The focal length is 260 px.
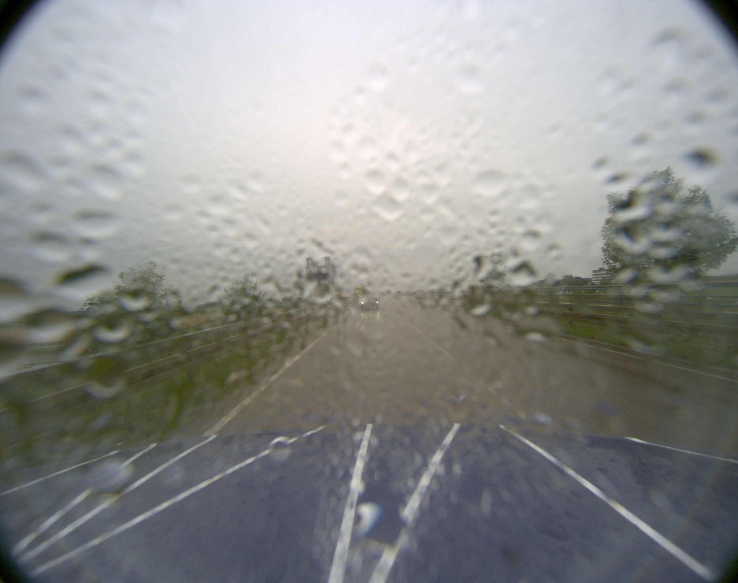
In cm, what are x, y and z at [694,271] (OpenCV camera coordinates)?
(1477, -104, 1183)

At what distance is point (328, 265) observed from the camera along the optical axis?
26492 millimetres

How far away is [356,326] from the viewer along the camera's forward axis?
43.0ft

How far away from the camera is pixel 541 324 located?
385 inches

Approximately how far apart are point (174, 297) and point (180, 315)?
1.35 metres

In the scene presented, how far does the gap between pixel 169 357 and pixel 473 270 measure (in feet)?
114

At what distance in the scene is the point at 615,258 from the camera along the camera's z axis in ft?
43.8

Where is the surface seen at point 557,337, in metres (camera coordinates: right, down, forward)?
(5.74, 1.32, 7.95)

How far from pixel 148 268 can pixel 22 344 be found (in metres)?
98.2

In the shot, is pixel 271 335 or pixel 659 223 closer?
pixel 271 335

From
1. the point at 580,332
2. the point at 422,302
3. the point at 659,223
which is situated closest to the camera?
the point at 580,332

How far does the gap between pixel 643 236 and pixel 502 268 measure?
19.8 m

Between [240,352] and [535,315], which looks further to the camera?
[535,315]

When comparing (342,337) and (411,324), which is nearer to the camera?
(342,337)

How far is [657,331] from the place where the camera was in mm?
5817

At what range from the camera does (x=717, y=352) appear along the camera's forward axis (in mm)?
5142

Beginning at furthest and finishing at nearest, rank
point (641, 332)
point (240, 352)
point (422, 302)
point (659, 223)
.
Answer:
point (422, 302) → point (659, 223) → point (641, 332) → point (240, 352)

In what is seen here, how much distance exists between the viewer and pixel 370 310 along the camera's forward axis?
77.6 feet

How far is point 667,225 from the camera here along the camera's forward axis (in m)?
11.2

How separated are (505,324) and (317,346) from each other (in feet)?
26.4

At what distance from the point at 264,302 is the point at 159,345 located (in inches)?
609

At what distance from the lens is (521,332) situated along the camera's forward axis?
32.4 feet

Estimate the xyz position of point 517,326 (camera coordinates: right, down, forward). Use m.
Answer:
(5.89, 1.28, 10.41)
